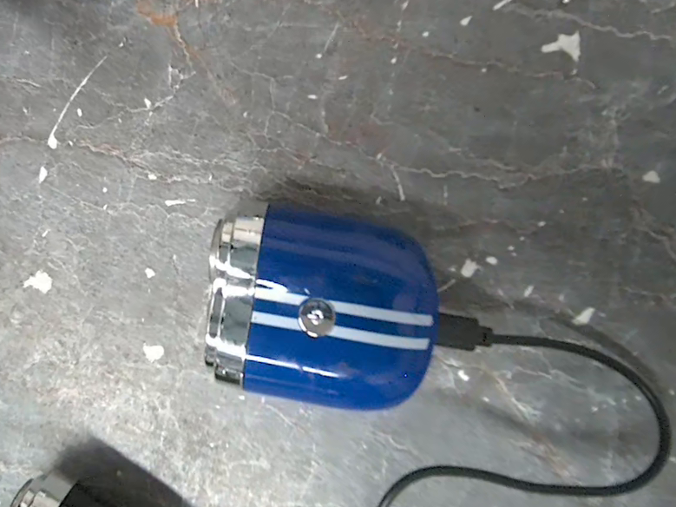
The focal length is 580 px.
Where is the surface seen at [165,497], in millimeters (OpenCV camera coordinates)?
(-66, 85, 215)

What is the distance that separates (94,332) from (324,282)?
96 millimetres

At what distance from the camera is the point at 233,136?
20.6cm

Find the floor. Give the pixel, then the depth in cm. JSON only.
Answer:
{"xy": [399, 96], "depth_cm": 20.6}

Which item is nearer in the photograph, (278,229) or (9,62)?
(278,229)

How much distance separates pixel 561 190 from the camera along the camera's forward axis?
20.9cm

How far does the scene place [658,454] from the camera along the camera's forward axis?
20.4 centimetres

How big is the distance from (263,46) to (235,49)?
0.010 m

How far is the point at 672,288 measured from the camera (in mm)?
211

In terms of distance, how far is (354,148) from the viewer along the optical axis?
207 millimetres

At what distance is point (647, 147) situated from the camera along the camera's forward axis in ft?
0.683

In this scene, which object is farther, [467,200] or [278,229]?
[467,200]

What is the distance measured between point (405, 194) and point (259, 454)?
0.330 ft

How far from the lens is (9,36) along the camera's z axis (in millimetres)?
201

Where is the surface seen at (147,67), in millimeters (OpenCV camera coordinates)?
(-71, -64, 203)

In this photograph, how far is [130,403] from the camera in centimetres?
21.2

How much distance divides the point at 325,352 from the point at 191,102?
0.315 ft
